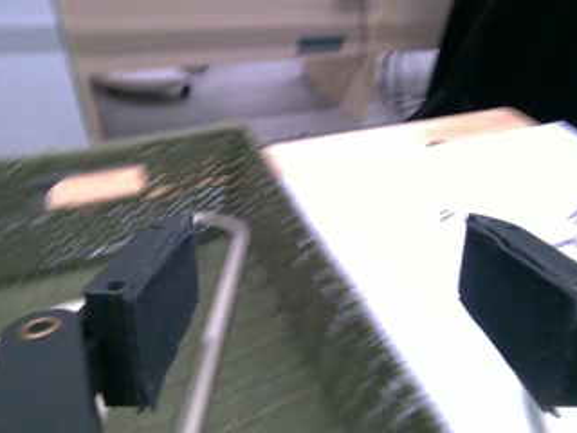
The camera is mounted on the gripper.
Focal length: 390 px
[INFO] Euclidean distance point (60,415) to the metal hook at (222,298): 0.294 metres
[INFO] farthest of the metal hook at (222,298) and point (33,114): Point (33,114)
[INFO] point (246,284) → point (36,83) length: 1.215 metres
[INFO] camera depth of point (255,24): 1.426 metres
